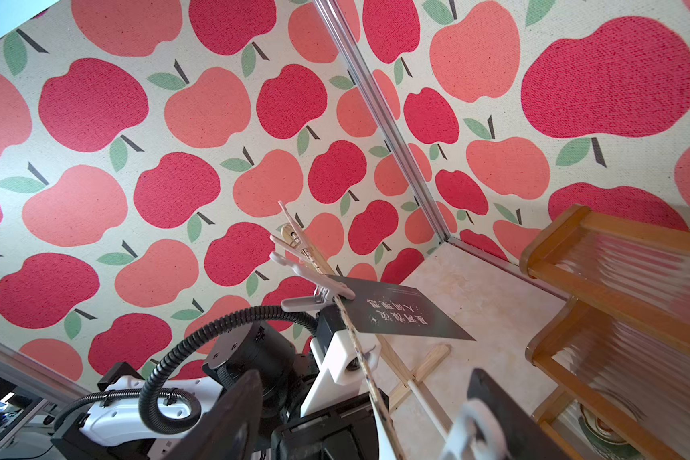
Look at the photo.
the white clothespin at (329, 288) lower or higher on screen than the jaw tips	higher
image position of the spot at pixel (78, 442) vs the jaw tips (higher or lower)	lower
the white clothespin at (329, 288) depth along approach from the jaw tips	0.110 meters
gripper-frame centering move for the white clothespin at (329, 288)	left by 0.027 meters, then down by 0.044 meters
